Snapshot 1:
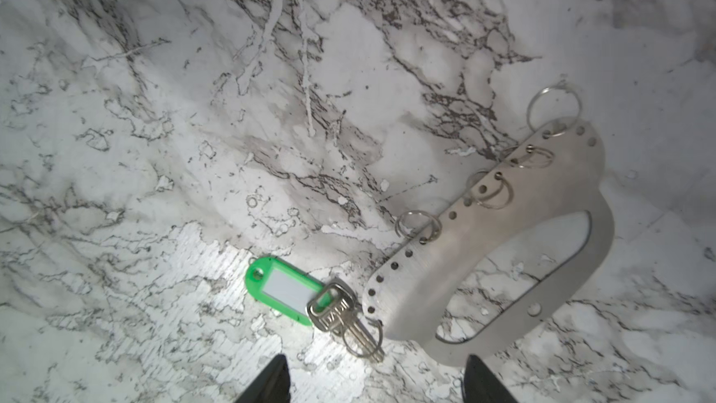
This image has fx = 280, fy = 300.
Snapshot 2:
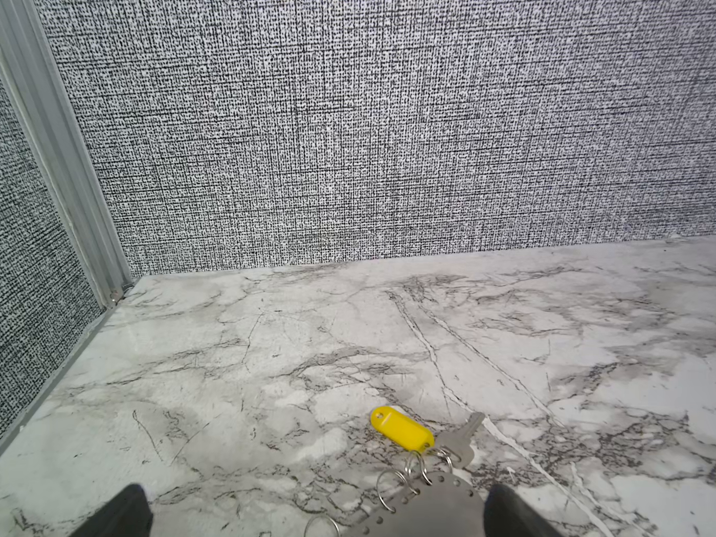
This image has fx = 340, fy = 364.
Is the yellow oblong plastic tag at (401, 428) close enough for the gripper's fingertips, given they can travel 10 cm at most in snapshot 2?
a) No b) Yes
a
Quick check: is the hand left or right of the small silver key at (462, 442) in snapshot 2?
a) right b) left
b
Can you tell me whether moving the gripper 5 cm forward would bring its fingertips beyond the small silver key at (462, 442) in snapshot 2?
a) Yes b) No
b
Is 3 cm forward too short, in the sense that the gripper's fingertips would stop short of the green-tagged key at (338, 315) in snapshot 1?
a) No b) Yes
b
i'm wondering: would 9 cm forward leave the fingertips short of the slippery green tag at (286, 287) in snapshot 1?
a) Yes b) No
b
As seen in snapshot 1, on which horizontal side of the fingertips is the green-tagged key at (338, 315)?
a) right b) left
b
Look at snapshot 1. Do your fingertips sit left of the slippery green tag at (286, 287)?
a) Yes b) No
b
